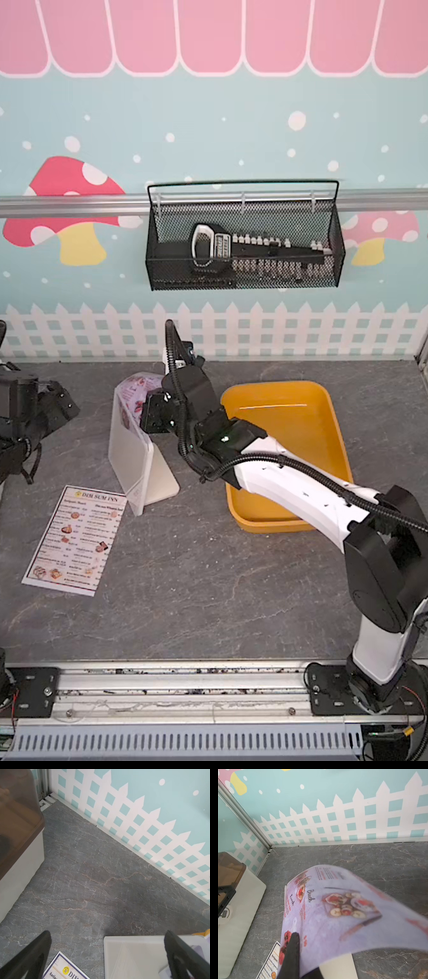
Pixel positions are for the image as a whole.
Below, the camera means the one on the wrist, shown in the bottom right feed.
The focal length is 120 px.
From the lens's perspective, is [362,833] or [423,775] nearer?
[423,775]

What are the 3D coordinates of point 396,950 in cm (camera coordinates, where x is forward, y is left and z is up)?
(28.8, -14.5, -14.6)

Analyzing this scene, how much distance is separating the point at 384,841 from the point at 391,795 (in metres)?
0.132

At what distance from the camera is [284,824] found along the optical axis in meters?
0.543

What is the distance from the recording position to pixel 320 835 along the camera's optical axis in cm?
54.1

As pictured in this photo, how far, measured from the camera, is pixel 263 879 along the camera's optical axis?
0.530 metres

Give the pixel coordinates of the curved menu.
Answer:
(335, 908)

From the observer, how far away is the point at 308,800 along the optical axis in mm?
425

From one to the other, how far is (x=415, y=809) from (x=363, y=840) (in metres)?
0.154

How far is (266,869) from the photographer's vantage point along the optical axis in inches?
22.04

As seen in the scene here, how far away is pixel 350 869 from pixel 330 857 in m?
0.089

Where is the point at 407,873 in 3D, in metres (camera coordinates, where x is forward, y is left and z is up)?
(0.366, -0.211, 0.001)

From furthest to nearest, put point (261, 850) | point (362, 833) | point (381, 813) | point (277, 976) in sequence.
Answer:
point (261, 850) → point (362, 833) → point (381, 813) → point (277, 976)

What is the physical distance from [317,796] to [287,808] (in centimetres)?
13.8

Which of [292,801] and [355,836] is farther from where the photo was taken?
[355,836]

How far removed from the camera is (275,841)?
657mm

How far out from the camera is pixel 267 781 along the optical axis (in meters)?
0.397

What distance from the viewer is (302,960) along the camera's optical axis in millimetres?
67
